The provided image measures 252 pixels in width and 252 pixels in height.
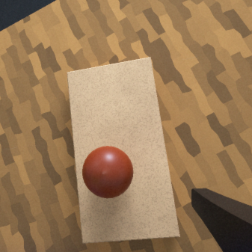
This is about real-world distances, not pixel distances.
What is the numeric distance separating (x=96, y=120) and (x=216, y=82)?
11.8cm

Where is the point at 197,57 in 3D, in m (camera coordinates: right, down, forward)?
(0.069, -0.067, 0.233)

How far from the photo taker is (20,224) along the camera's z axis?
8.76 inches

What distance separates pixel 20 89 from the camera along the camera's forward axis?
243 mm

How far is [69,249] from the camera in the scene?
216 mm

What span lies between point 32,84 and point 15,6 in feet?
4.201

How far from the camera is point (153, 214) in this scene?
19.5 cm

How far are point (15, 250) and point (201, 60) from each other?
0.845 ft

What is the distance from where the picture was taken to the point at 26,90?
0.242m

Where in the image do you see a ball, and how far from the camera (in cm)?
(107, 172), 16.3 cm

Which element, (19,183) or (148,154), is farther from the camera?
(19,183)

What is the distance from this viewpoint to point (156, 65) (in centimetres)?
23.5

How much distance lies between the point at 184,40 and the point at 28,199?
0.724 ft

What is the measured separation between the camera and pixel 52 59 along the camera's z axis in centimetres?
24.5

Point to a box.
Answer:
(133, 128)

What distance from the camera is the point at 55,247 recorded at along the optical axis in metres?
0.217

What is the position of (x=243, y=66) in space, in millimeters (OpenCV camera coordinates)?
(109, -55, 228)
